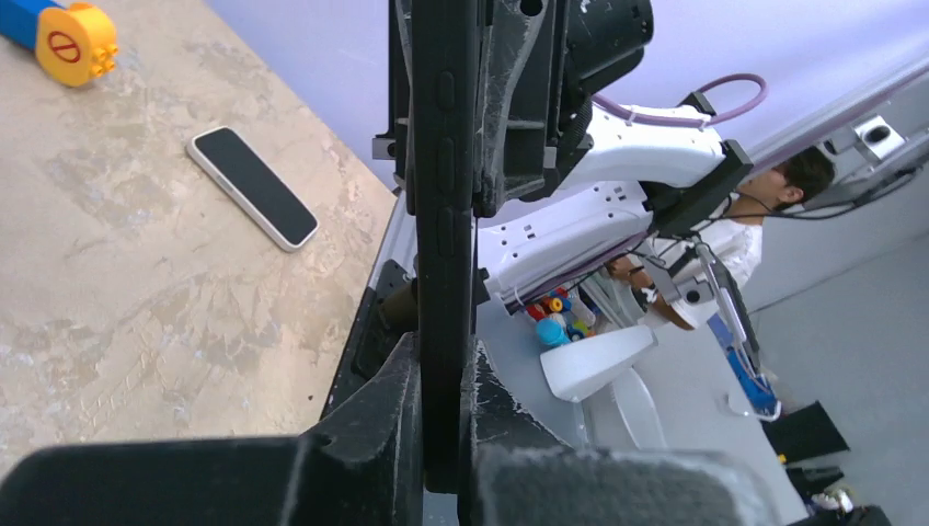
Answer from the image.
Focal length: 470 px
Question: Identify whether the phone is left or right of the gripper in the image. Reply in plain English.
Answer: My answer: left.

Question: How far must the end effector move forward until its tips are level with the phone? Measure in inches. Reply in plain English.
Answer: Roughly 12.7 inches.

